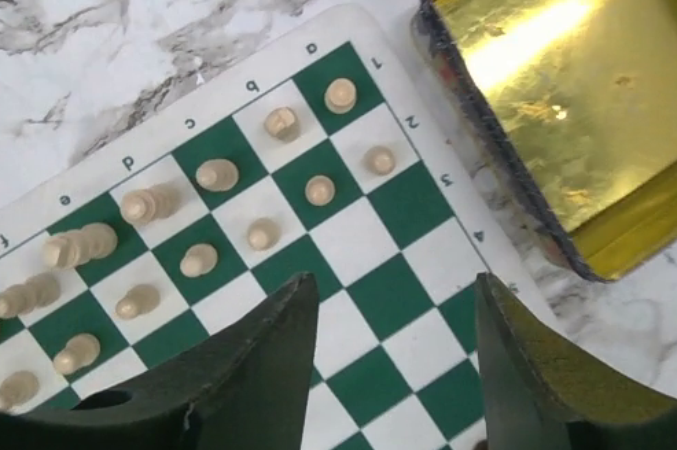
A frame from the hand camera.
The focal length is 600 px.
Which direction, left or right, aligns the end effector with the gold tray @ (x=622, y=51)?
right
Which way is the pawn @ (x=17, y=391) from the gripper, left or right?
left
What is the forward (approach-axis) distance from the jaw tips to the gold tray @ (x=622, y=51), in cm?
around 20.6 cm
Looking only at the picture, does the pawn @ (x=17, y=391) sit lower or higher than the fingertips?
lower
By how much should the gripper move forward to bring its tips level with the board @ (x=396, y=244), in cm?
around 11.8 cm
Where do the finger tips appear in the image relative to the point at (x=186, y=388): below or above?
above
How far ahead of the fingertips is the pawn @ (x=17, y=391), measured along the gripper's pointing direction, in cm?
around 4.4 cm
